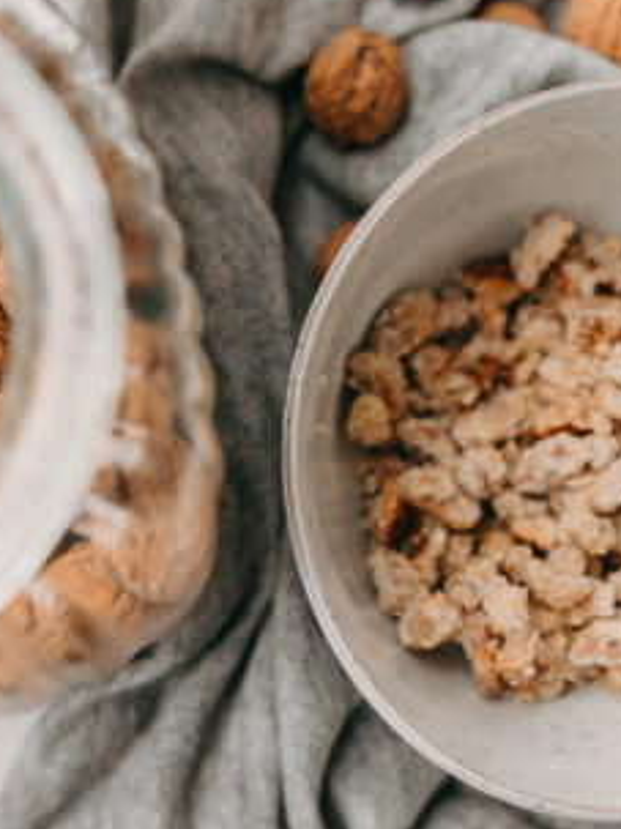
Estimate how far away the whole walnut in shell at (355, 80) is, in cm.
60.3
